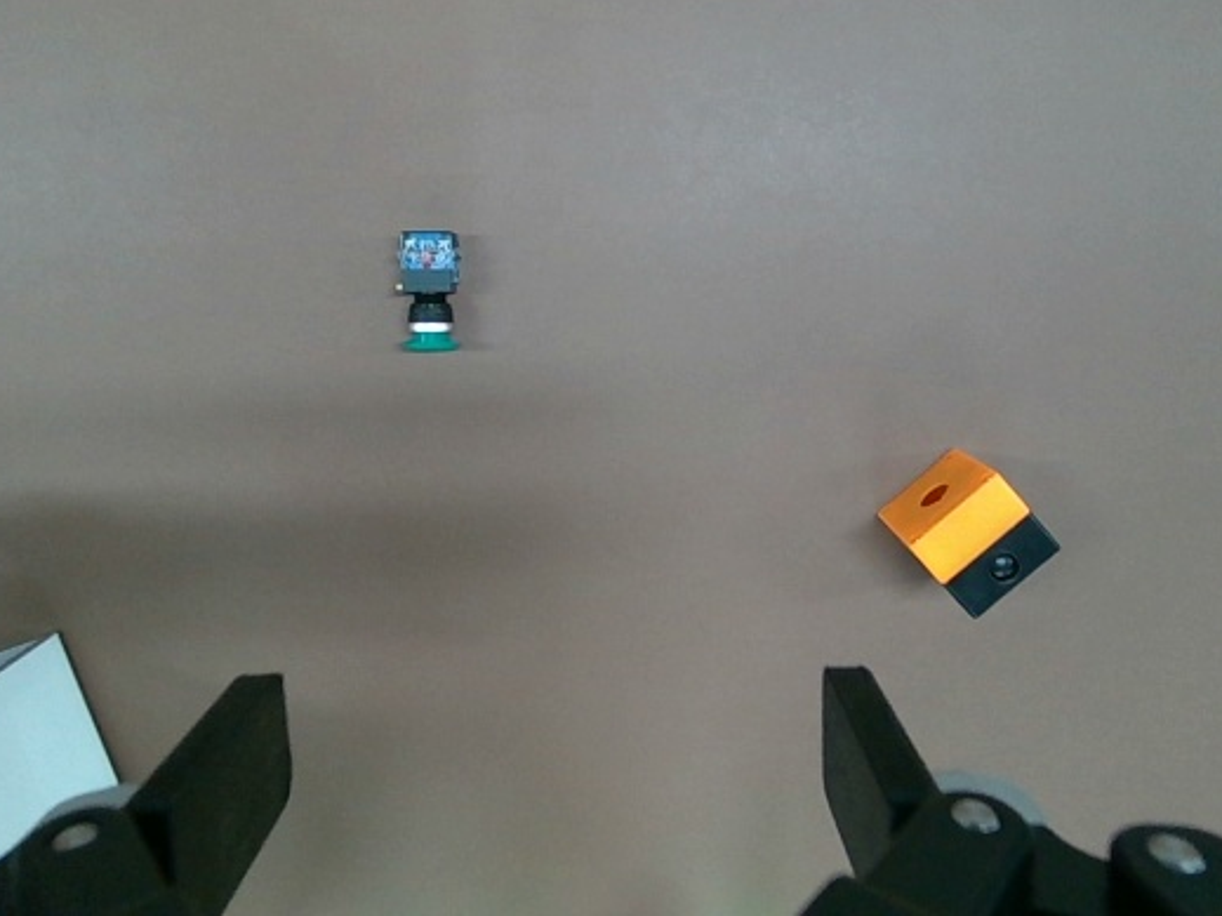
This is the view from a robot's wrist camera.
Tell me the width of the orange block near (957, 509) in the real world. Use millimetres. It's about 71 millimetres across.
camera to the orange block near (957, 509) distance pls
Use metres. About 0.564 metres.
